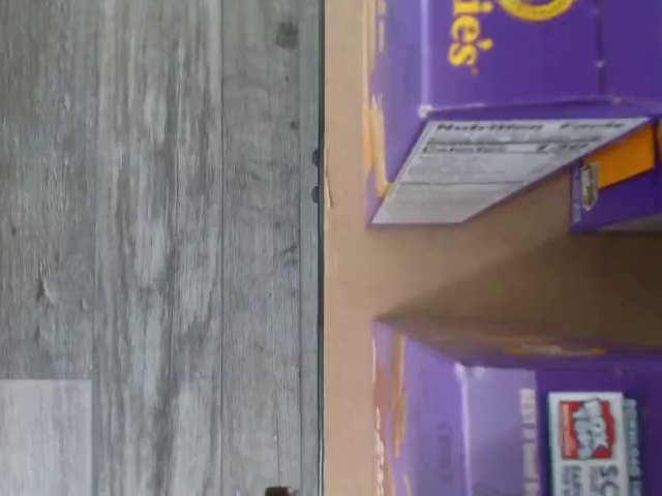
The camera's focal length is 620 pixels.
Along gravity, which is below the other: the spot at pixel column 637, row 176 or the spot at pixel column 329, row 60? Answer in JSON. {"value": "spot at pixel column 329, row 60"}
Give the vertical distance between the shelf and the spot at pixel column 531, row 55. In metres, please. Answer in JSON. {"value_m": 0.202}
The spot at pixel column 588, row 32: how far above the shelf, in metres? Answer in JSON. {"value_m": 0.202}
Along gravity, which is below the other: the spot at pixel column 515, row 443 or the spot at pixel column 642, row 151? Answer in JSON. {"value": "spot at pixel column 642, row 151"}
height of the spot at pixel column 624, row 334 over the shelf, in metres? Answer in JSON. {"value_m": 0.000}
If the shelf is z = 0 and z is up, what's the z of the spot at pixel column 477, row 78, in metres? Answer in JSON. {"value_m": 0.201}
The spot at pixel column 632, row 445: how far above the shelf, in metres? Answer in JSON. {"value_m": 0.203}
